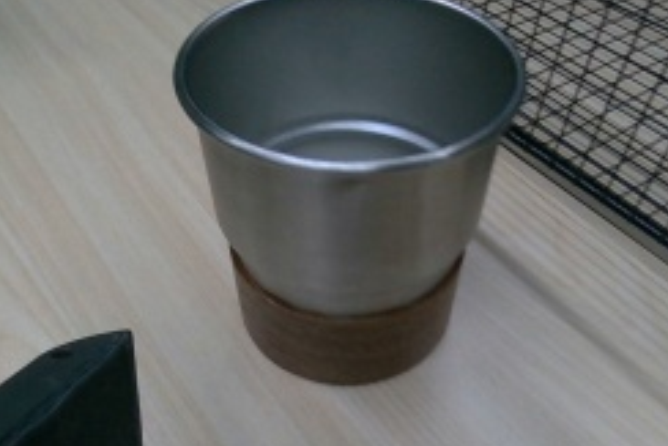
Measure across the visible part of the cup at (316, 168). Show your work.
True size: about 6.6 cm
Edge pixels: (199, 129), (475, 221)
Apparent size = sqrt((475 - 199)^2 + (221 - 129)^2) = 291 px
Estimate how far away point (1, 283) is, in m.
0.201
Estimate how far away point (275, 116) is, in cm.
17.8
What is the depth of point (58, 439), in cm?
7.0
